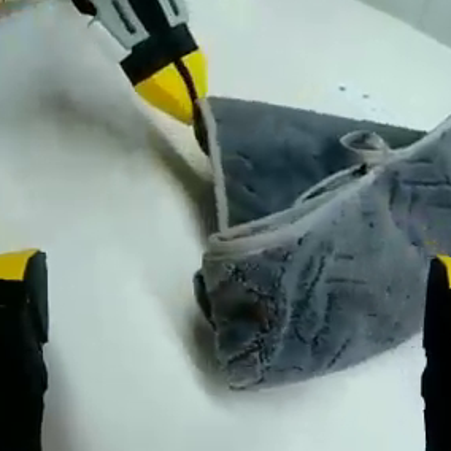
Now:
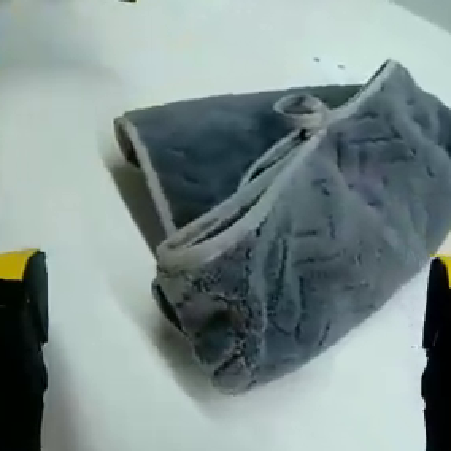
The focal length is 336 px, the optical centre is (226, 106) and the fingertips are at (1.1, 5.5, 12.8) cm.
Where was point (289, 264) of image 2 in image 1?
[322, 279]
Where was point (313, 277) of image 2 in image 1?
[342, 296]
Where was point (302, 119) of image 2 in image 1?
[364, 155]
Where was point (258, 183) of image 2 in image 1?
[310, 203]
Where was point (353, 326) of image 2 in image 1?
[370, 354]
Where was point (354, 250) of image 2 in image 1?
[386, 281]
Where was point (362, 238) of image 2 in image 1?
[396, 274]
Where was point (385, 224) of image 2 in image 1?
[420, 265]
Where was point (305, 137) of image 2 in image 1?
[364, 171]
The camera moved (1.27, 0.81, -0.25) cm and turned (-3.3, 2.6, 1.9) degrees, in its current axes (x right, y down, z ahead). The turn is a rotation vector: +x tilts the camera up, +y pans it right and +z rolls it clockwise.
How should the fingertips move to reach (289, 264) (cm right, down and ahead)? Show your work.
In image 1: (322, 279)
Lens distortion: too large to triangulate
Depth by eye ≈ 13.5 cm
Right of the camera ≈ 2.8 cm
Down from the camera ≈ 7.0 cm
Offset = (right, down, depth) - fingertips = (2.8, 7.0, 13.5) - (1.1, 5.5, 12.8) = (1.7, 1.5, 0.7) cm
Would closing now pinch that exact spot? maybe
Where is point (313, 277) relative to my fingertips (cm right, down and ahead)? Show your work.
In image 1: (342, 296)
Lens distortion: too large to triangulate
Depth by eye ≈ 13.5 cm
Right of the camera ≈ 4.0 cm
Down from the camera ≈ 7.8 cm
Offset = (right, down, depth) - fingertips = (4.0, 7.8, 13.5) - (1.1, 5.5, 12.8) = (2.9, 2.3, 0.7) cm
Would closing now pinch that exact spot? no
